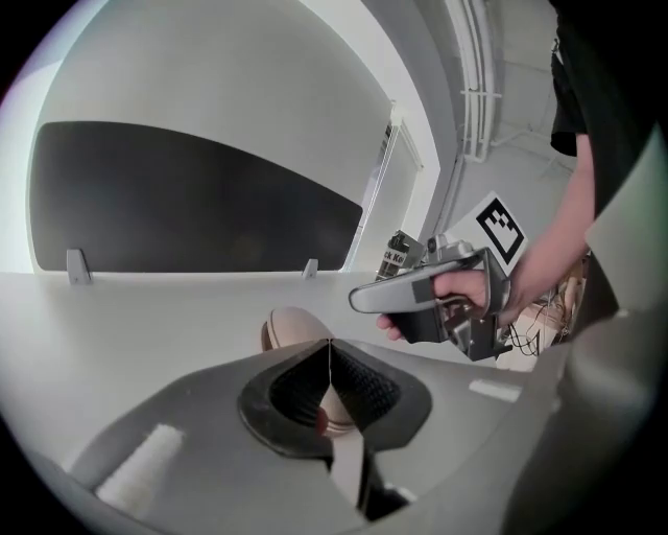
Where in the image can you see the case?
(296, 326)

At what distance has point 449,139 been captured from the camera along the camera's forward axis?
4.380ft

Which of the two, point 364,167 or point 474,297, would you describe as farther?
point 364,167

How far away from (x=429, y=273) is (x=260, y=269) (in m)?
0.339

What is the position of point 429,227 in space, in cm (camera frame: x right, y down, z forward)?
(121.0, -47.8, 178.4)

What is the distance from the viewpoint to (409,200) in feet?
4.599

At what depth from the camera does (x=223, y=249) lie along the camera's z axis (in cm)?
27.0

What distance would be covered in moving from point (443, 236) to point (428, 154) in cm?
150.3

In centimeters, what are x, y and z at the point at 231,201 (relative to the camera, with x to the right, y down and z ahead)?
(-18.3, -11.5, 24.2)

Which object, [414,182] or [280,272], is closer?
[280,272]

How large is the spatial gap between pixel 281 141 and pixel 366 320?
572 millimetres

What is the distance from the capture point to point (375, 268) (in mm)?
1354

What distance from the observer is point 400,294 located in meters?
0.128

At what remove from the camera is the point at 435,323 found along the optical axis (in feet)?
0.488

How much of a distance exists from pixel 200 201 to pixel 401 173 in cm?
131.2

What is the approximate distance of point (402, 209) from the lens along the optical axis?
4.391 feet

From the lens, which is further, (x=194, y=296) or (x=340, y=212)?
(x=340, y=212)

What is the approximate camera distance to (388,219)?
1206 mm
